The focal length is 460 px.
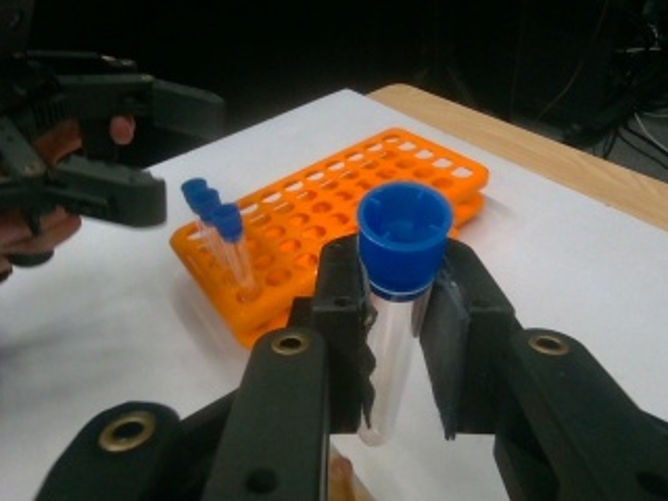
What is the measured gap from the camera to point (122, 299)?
0.385 meters

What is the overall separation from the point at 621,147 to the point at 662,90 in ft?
1.312

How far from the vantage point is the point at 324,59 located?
127.7 centimetres

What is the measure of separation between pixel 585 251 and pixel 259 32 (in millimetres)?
985

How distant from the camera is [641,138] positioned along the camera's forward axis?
5.240 feet

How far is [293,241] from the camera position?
340 millimetres

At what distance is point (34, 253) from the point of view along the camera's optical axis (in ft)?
0.933

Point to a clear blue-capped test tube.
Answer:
(393, 314)

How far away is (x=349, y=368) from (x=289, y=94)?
123.5 cm

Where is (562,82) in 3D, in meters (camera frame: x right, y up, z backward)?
(0.728, 0.535, -1.413)

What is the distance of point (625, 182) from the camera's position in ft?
1.453

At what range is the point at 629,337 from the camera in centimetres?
29.0

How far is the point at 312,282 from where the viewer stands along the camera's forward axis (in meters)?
0.306

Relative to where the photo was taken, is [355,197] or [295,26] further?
[295,26]

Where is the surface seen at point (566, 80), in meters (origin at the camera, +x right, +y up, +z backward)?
(0.737, 0.539, -1.405)

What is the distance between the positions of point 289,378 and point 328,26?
1.347 metres

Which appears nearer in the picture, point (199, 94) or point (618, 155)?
point (199, 94)

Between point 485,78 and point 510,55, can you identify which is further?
point 485,78
